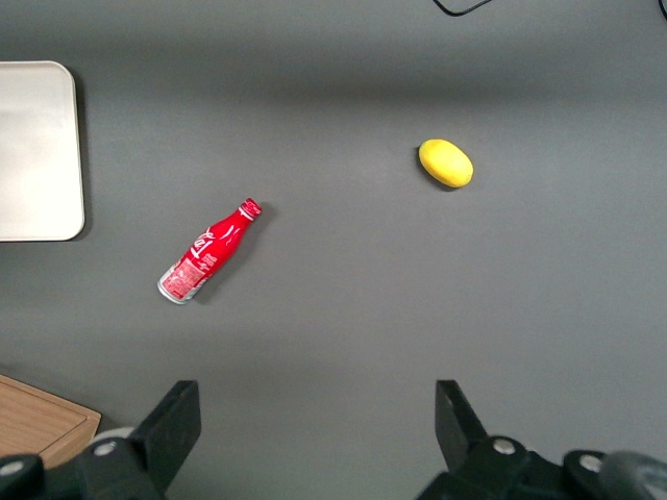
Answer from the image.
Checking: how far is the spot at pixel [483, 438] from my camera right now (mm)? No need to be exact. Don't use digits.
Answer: one hundred eight millimetres
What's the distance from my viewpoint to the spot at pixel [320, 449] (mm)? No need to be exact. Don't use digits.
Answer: six hundred thirty-three millimetres
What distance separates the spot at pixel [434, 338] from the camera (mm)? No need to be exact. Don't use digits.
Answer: six hundred eleven millimetres
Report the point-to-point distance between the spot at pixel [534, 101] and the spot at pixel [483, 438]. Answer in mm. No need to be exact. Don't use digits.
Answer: five hundred seventy-eight millimetres
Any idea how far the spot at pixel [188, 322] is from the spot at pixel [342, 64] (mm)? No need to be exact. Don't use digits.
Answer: four hundred twenty-six millimetres
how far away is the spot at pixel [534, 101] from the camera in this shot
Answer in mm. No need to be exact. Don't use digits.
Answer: five hundred seventy-four millimetres
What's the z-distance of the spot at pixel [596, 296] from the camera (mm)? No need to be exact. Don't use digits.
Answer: six hundred eight millimetres
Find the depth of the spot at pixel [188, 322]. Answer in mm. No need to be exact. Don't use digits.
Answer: six hundred three millimetres
